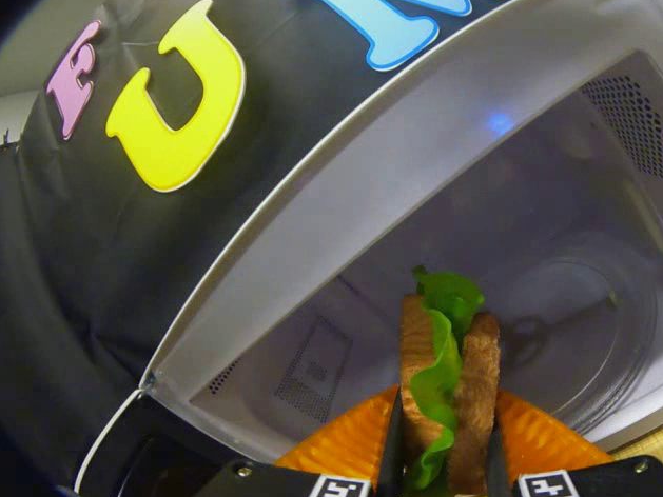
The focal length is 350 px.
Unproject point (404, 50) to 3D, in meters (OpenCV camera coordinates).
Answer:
(0.070, -0.285, 0.354)

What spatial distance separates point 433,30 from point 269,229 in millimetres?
410

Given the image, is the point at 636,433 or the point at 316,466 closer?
the point at 316,466

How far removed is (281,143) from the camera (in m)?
0.435

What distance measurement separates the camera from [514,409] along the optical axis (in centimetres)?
10.0

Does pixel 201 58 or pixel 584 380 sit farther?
pixel 201 58

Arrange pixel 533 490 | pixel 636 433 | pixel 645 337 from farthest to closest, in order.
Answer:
pixel 645 337 > pixel 636 433 > pixel 533 490

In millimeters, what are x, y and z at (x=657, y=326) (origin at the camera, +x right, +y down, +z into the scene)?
(194, 59, 130)

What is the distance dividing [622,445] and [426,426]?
15.1 centimetres

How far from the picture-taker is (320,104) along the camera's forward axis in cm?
40.6

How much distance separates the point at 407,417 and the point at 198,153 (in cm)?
48.7

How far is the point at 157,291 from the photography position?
58.6cm

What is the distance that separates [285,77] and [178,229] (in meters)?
0.312

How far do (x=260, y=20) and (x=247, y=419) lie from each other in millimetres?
544

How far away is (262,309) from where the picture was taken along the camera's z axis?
114 millimetres

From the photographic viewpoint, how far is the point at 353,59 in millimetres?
377

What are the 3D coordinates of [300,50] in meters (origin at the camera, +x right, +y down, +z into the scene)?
(-0.066, -0.302, 0.393)

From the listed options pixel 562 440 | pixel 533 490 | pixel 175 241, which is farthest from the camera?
pixel 175 241

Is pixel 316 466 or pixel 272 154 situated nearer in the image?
pixel 316 466

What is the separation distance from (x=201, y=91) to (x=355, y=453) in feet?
1.746

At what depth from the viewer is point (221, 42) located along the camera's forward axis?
1.364ft

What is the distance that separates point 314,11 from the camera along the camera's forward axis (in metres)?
0.371

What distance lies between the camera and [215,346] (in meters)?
0.130
